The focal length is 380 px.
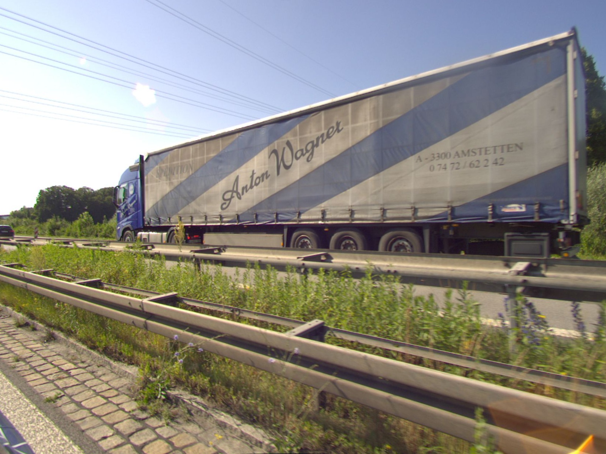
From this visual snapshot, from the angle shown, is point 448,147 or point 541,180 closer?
point 541,180

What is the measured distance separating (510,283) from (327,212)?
20.7 ft

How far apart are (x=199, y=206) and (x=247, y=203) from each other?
2298 mm

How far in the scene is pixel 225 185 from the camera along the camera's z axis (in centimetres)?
1137

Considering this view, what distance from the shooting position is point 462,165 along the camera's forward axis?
7.15 metres

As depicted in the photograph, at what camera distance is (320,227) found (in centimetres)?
989

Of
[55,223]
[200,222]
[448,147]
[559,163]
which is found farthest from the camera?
[55,223]

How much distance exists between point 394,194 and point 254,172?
14.2 ft

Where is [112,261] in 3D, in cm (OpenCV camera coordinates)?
(-350, 62, 681)

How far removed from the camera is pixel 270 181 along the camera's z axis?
10.2 meters

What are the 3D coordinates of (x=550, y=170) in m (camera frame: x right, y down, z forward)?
(4.00, -0.89, 6.28)

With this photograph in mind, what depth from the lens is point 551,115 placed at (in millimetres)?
6306

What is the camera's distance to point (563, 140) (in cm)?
621

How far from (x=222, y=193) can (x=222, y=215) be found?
2.06 ft

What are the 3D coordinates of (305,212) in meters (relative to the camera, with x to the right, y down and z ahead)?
(0.04, -0.35, 9.47)

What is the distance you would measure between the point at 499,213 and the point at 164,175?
436 inches

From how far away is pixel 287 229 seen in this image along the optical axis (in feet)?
34.9

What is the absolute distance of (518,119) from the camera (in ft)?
21.8

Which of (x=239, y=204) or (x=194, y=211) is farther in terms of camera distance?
(x=194, y=211)

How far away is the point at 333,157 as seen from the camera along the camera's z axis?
353 inches

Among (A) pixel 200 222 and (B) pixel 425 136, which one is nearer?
(B) pixel 425 136

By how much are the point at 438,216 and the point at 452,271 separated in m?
4.61

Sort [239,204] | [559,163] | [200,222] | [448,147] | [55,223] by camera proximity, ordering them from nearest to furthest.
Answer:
[559,163]
[448,147]
[239,204]
[200,222]
[55,223]
